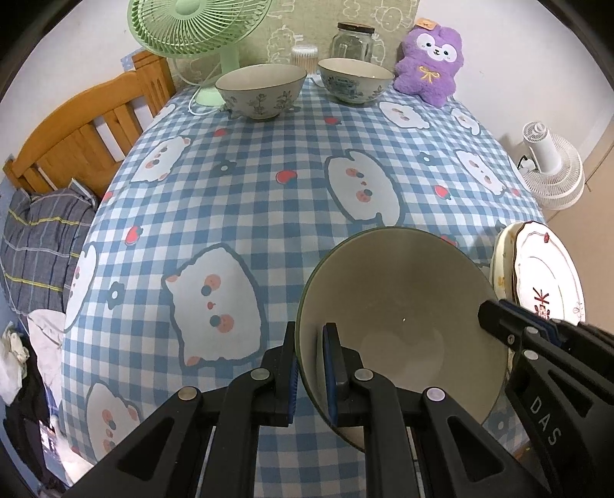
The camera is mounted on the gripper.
Is it the case that the large bowl near (403, 326) lies farther from the camera than point (152, 177)? Yes or no? -> no
In this picture, how far from the camera is point (493, 140) in centimetres? Digits only. -> 32.3
Where along the depth axis is point (221, 120), counting from the camera in centimetres? Digits only. -> 29.6
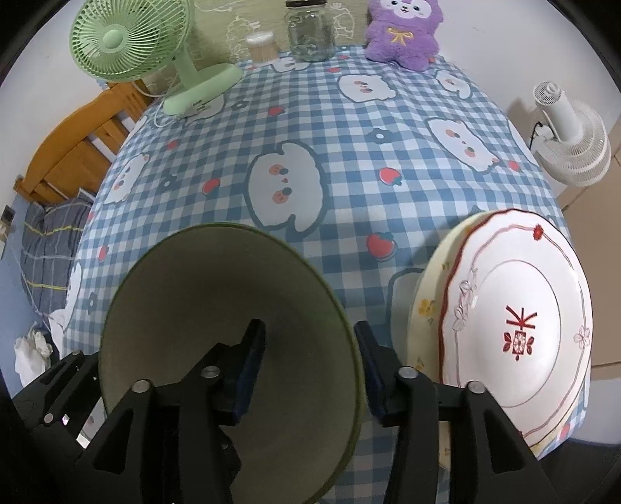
Is it the case that the cream plate near (425, 310) lies farther from the camera than the blue checked tablecloth near (349, 154)? Yes or no? -> no
In this picture, how far from the camera is point (306, 179) in centimetres? Digits only. -> 22.4
Where along the depth axis is point (172, 228), counting from the camera in centimetres? Digits only. -> 22.6
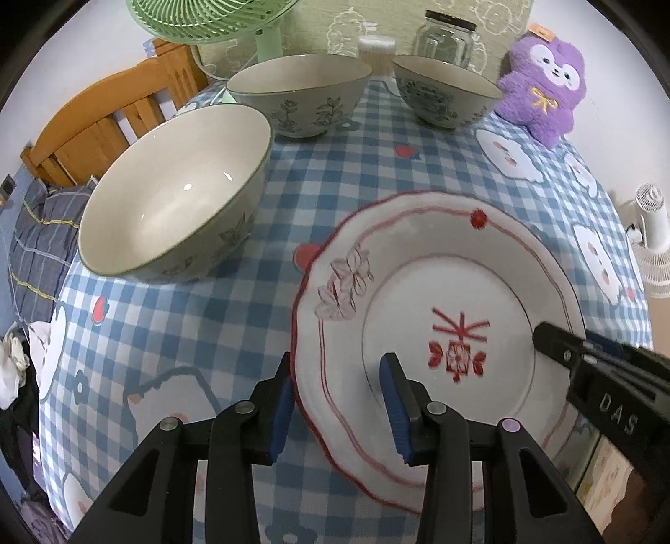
Is it the case that the checked tablecloth near (355, 175) lies farther from the camera than the white scalloped plate near (439, 272)? Yes or no? -> yes
In this picture, how far from the camera is point (321, 138) in centimetres? Digits only. -> 21.6
Where along the depth axis is point (417, 363), counting from the camera in centimetres? Digits only. -> 13.0
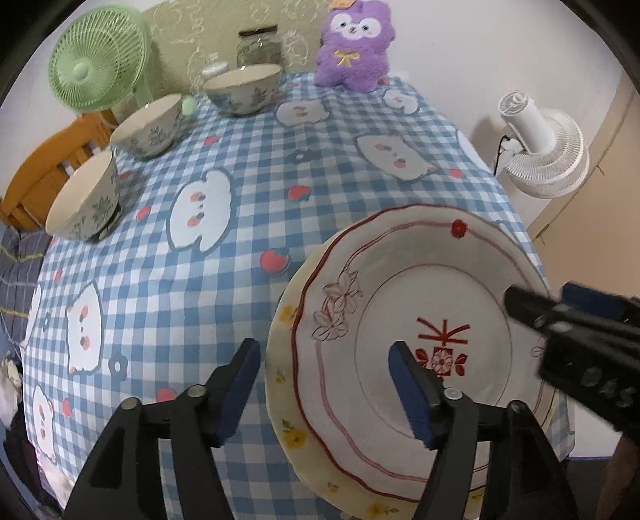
Is it the case that point (243, 106) lies farther from the camera than point (369, 265)? Yes or no? -> yes
In this picture, how far from the camera is point (237, 448) in centimetres? Digits only. -> 13.3
Where along the depth axis is point (279, 360), counting from the camera in centimetres? Digits only. -> 12.1
